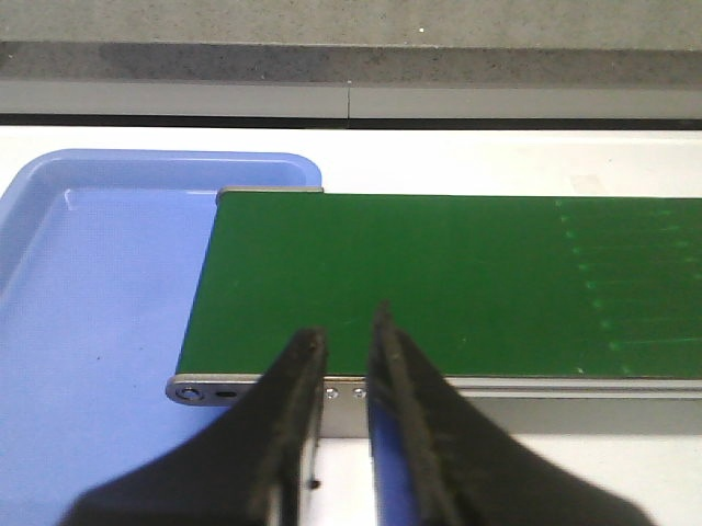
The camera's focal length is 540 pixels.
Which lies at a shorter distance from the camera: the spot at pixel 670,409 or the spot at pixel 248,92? the spot at pixel 670,409
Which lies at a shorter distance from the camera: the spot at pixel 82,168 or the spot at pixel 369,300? the spot at pixel 369,300
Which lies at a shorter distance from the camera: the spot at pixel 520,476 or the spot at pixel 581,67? the spot at pixel 520,476
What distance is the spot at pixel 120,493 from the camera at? approximately 0.058m
